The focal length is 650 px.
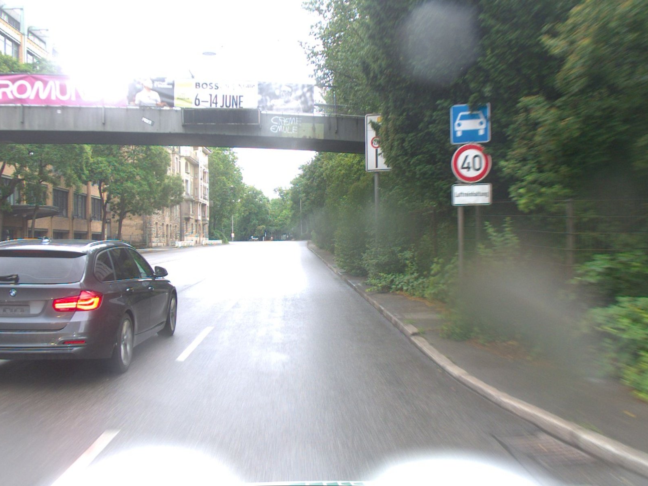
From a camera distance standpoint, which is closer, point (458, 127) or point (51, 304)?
point (51, 304)

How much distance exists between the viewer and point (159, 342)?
9.38 m

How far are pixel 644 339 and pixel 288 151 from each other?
18323mm

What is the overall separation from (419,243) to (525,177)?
6440 millimetres

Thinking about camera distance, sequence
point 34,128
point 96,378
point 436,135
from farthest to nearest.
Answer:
point 34,128
point 436,135
point 96,378

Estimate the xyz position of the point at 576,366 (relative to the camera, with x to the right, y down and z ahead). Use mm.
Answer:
(2933, 1367, 7703)

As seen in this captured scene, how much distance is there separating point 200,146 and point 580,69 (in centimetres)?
1706

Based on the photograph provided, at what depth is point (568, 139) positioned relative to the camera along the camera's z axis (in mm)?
8504

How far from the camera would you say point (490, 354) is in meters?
8.56

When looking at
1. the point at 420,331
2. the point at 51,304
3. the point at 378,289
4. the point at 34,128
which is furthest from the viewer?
the point at 34,128

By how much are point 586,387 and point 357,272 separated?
54.4 ft

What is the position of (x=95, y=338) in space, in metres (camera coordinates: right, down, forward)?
(-2.14, 0.85, 6.08)

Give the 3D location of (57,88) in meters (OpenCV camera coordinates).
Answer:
(-8.43, -4.65, 20.45)

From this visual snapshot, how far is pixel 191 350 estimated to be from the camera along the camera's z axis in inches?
356

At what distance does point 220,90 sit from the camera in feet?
69.2

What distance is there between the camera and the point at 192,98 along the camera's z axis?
21.0 metres

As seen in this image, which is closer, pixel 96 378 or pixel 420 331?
pixel 96 378

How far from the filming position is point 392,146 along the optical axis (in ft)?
40.4

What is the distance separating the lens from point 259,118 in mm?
20685

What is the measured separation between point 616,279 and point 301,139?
47.0ft

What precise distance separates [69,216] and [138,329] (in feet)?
226

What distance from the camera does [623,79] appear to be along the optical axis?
8063 mm

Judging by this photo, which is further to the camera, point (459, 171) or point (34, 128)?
point (34, 128)
